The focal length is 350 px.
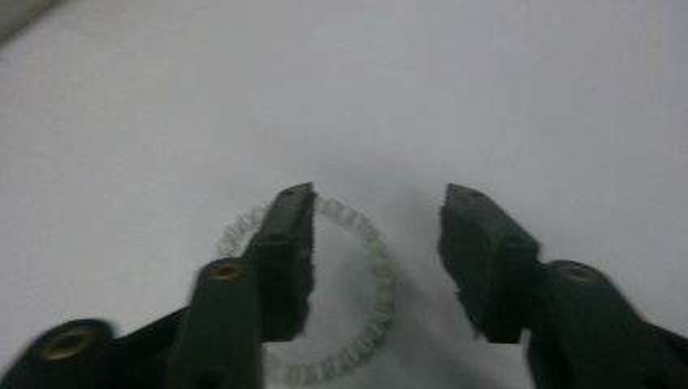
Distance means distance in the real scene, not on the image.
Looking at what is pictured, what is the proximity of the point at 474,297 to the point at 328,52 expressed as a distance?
0.144 meters

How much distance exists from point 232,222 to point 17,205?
91 mm

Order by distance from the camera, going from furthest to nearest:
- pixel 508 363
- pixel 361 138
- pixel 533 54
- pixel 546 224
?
pixel 533 54, pixel 361 138, pixel 546 224, pixel 508 363

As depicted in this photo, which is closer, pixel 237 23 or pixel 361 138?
pixel 361 138

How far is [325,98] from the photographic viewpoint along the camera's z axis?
165mm

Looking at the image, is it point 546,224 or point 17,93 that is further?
point 17,93

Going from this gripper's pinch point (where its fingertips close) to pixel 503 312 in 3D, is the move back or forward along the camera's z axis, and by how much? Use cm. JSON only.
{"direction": "back", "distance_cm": 3.9}

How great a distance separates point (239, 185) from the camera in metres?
0.144

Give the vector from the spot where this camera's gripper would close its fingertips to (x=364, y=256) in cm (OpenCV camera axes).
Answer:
(-0.1, 1.4, 1.6)

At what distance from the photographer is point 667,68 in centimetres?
16.8

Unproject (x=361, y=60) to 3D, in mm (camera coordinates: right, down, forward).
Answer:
(9, -68, 176)

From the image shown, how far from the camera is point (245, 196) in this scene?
141 millimetres

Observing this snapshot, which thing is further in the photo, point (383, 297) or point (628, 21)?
point (628, 21)

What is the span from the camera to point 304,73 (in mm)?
173

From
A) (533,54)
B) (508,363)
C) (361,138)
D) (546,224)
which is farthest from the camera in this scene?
(533,54)

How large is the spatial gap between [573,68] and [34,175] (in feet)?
0.820

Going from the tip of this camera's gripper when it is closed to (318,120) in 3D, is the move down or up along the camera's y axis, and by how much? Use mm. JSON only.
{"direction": "up", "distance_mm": 42}

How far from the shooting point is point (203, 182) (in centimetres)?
14.5

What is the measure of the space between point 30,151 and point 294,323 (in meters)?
0.157

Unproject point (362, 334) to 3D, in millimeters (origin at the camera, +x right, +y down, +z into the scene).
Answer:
(7, 46, 116)

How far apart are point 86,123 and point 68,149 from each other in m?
0.015

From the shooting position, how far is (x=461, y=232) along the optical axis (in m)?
0.086

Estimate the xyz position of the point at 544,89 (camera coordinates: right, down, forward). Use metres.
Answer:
(0.094, -0.049, 0.164)

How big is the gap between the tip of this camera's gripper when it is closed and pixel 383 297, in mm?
29

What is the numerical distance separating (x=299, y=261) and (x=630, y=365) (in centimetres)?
5.8

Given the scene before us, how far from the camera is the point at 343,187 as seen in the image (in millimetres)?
142

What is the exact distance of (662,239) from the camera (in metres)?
0.129
